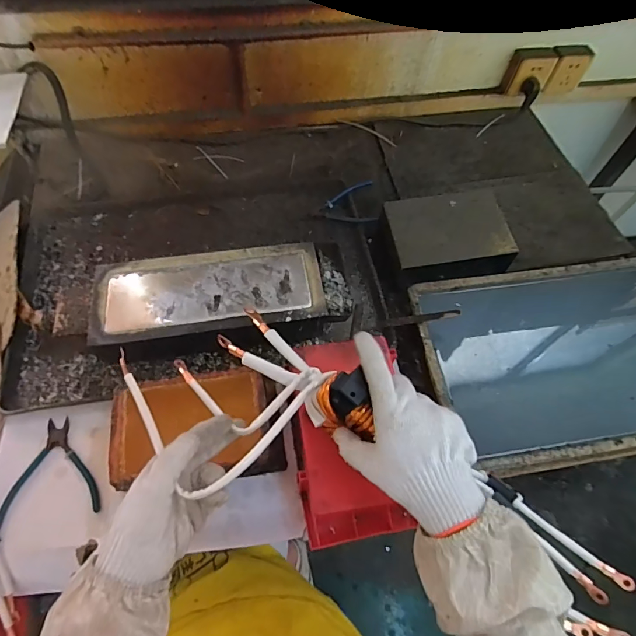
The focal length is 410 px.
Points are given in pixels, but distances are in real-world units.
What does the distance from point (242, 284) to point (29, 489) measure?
403 millimetres

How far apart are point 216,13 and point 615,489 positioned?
1.689m

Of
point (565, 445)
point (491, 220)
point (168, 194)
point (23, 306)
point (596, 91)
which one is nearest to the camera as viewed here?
point (565, 445)

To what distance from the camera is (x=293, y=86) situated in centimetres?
89.1

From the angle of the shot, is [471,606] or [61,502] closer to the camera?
[471,606]

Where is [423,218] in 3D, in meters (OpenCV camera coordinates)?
(0.188, -0.177, 0.736)

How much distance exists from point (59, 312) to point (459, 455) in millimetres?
578

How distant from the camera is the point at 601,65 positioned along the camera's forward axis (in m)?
0.972

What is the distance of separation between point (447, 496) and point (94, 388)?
53.5 cm

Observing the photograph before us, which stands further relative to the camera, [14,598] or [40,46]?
[40,46]

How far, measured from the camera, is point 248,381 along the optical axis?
577 mm

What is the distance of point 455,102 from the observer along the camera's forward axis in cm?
99.0

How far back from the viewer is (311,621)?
1.701 ft

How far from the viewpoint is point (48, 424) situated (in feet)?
1.946

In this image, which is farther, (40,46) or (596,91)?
(596,91)

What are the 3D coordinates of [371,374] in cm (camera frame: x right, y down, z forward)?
(4.9, 5.2, 37.5)

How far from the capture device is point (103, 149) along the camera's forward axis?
869 millimetres

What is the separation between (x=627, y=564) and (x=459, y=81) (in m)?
1.368

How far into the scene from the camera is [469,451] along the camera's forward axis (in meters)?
0.354

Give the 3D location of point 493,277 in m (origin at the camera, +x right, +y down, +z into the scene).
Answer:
(0.290, -0.067, 0.681)

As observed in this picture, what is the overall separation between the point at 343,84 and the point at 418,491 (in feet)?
2.873

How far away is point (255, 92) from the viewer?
2.927 ft

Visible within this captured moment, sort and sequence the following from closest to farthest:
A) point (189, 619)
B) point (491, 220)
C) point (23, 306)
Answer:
point (189, 619) < point (23, 306) < point (491, 220)
